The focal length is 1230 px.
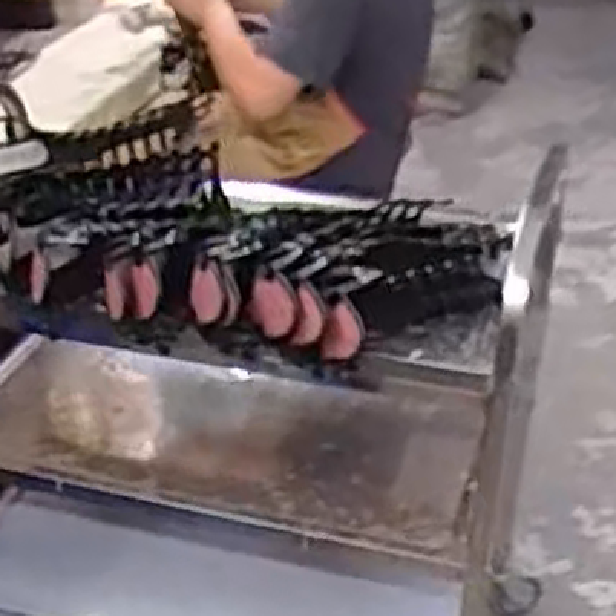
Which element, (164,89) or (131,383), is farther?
(164,89)

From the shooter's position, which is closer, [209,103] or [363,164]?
[363,164]

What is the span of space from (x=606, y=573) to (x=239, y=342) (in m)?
1.055

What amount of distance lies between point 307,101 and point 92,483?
0.839 meters

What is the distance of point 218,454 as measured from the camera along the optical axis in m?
2.327

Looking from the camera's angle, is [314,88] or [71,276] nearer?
[71,276]

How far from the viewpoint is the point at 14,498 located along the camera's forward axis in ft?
6.706

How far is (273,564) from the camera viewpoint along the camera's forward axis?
187.1 cm

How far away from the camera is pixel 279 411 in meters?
2.241

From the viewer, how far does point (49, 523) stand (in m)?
1.972

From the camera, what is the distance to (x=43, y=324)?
4.994 ft

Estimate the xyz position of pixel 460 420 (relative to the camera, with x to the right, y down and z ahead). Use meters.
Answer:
(0.218, 0.162, 1.775)

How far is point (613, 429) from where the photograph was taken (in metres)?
2.648

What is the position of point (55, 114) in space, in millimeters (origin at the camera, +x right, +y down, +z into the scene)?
(-547, -421, 2659)

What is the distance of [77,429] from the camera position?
1.987m

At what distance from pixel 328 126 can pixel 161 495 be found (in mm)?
848

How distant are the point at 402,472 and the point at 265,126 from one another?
0.853 m

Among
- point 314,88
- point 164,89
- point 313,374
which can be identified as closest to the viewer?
point 313,374

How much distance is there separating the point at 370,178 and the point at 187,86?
0.457 meters

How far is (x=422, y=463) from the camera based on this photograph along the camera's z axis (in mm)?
1729

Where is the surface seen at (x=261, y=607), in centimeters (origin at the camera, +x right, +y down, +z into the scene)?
(-7.0, 45.3, 183.2)

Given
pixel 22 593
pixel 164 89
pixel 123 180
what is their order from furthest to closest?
pixel 164 89
pixel 22 593
pixel 123 180

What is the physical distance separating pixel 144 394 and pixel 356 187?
1.907 ft
